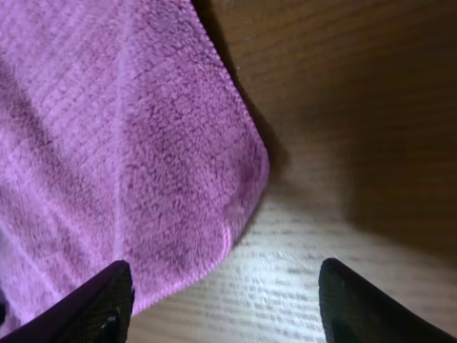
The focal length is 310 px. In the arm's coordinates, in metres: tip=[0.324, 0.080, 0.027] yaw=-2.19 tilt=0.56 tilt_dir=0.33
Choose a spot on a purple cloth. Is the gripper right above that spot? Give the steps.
Purple cloth: pixel (94, 165)
Where the gripper would land: (264, 243)
Gap right in the image ≈ -0.094 m
Gap up in the image ≈ 0.029 m
Image right, in the arm's axes = (cos(yaw), sin(yaw)) = (cos(-2.19), sin(-2.19)) = (-0.580, -0.814)
Image up, in the arm's axes = (-sin(yaw), cos(yaw)) = (0.814, -0.580)
Move = gap right × image right + gap up × image up = -0.094 × (-0.580, -0.814) + 0.029 × (0.814, -0.580) = (0.078, 0.060) m
Target = tip + move = (0.324, 0.080) + (0.078, 0.060) = (0.402, 0.140) m
Length of the move = √(0.078² + 0.060²) = 0.098 m
Lined up (within 0.02 m)? 0.098 ≥ 0.02, so no
